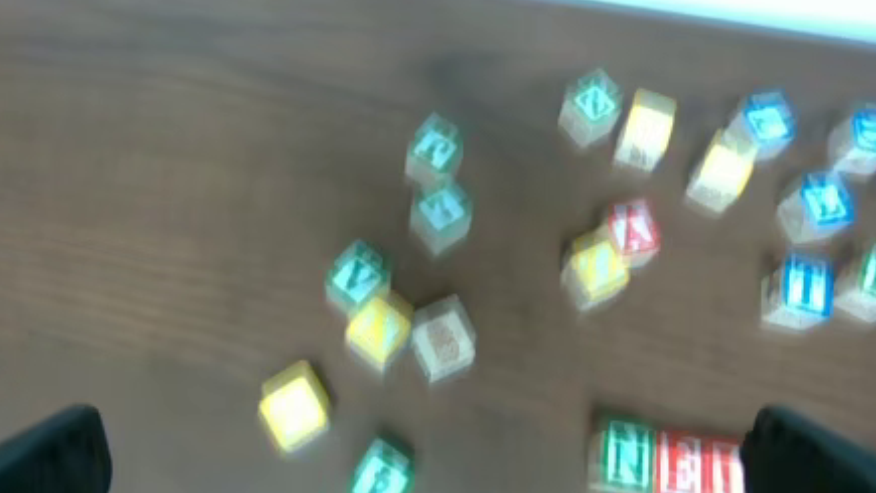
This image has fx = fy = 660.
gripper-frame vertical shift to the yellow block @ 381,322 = 0.160 m down
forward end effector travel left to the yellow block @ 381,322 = 0.254 m
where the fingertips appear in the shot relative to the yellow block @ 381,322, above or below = below
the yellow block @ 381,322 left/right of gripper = left
